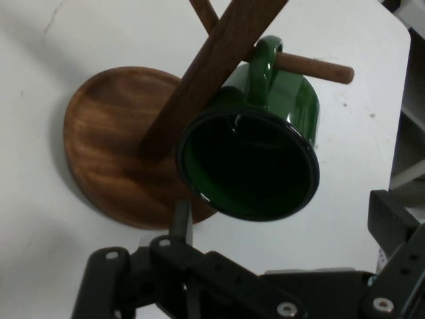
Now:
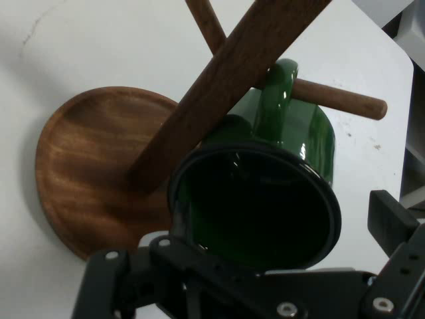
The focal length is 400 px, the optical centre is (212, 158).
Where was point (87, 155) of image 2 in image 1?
[106, 127]
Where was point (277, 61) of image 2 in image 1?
[262, 38]
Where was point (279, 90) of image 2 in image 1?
[264, 62]
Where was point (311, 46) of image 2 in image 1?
[308, 22]
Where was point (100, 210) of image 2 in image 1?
[120, 173]
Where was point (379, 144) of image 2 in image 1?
[374, 113]
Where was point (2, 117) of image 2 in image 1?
[32, 97]
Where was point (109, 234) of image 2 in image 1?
[128, 194]
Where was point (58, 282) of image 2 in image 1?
[88, 232]
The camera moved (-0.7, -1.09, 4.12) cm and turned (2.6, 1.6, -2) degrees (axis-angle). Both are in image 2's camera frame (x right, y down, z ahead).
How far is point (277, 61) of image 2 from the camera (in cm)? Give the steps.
In image 1: (262, 38)
Lens distortion: small
With the camera's turn undone = (262, 38) rotated by (-2.6, -1.6, 2) degrees = (254, 59)
Shift in x = 254 - 277 = -23 px
Pixels from centre = 254 - 212 = 42 px
Depth = (focal length · move right - pixels from centre · move ahead) / shift = (400 · (-0.7) - 42 · 4.12) / (-23) = (-280 - 173.04) / (-23) = -453.04 / (-23) = 19.7 cm
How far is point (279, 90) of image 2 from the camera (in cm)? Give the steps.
In image 1: (264, 62)
Lens distortion: small
With the camera's turn undone = (264, 62) rotated by (-2.6, -1.6, 2) degrees = (255, 83)
Shift in x = 255 - 279 = -24 px
Pixels from centre = 255 - 212 = 43 px
Depth = (focal length · move right - pixels from centre · move ahead) / shift = (400 · (-0.7) - 43 · 4.12) / (-24) = (-280 - 177.16) / (-24) = -457.16 / (-24) = 19.0 cm
